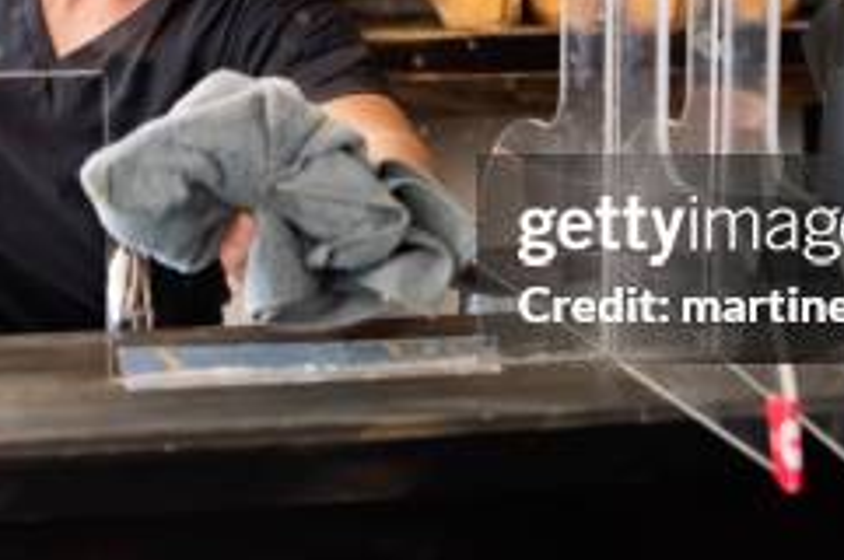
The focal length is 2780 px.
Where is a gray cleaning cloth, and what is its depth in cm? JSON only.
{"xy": [292, 204], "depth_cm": 182.0}
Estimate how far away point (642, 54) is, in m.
1.81
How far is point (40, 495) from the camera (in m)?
1.68
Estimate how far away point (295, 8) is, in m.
2.14
